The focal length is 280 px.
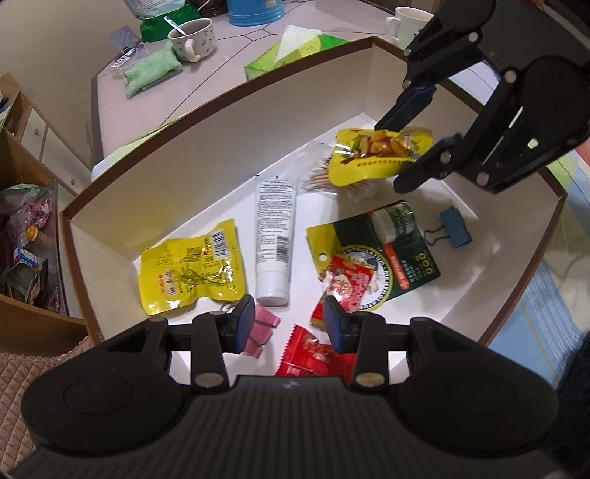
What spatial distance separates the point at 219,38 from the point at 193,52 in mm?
142

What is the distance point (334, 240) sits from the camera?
0.26m

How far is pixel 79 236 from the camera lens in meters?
0.17

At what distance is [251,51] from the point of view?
42.6cm

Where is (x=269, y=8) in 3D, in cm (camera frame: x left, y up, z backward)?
(4.6, 50.1, -45.2)

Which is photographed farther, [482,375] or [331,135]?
[331,135]

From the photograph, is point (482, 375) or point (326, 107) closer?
point (482, 375)

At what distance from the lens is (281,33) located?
0.45m

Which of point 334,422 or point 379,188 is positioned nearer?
point 334,422

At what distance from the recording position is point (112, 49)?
2.477 ft

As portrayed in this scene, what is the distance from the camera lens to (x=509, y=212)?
0.21 metres

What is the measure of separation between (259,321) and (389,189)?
7.41 inches

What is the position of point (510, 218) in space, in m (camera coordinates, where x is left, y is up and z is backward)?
(-0.222, 0.017, -0.211)

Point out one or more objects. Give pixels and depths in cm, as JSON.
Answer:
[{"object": "green card", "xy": [406, 258], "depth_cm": 24.7}, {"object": "white box", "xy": [258, 122], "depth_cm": 23.7}, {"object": "white tube", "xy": [275, 236], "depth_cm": 24.3}]

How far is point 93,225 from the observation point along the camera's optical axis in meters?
0.19

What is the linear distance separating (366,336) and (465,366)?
34mm

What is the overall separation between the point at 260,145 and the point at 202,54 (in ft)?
1.04

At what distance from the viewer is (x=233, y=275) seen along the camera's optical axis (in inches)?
9.47
